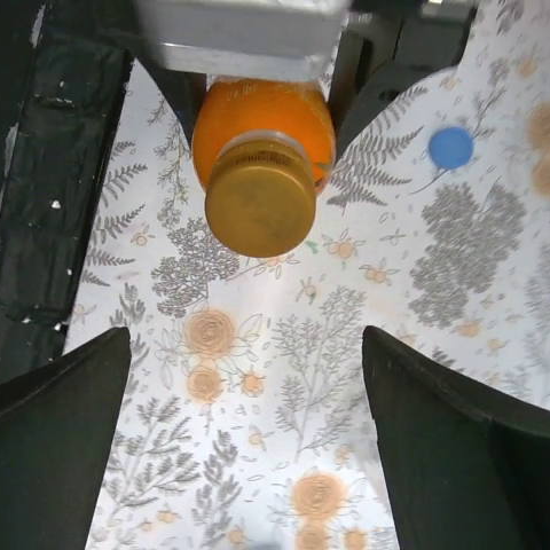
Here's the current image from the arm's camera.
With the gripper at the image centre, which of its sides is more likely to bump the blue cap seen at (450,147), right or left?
right
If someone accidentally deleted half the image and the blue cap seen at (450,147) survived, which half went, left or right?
left
